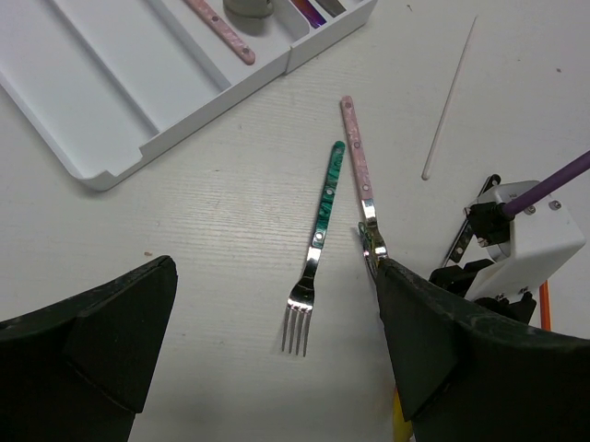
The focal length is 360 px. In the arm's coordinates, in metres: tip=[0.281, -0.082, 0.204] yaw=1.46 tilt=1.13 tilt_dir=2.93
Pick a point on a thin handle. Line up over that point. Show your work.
Thin handle: pixel (353, 133)
Going straight down, the gripper lands at: (242, 290)
Gap right in the image ~ 0.110 m
Gap up in the image ~ 0.164 m
Image right, in the arm's axes = (cos(yaw), sin(yaw)) = (cos(1.46), sin(1.46)) = (0.111, 0.994)
Image up, in the arm's axes = (-sin(yaw), cos(yaw)) = (-0.994, 0.111)
Move = gap right * image right + gap up * image up = 0.110 * (0.111, 0.994) + 0.164 * (-0.994, 0.111) = (-0.151, 0.128) m
New position = tip + move = (0.281, -0.082) + (-0.151, 0.128) = (0.130, 0.046) m
Length of the move = sqrt((-0.151)**2 + 0.128**2) = 0.198 m
Lined up to begin with (within 0.02 m)? 0.198 >= 0.02, so no
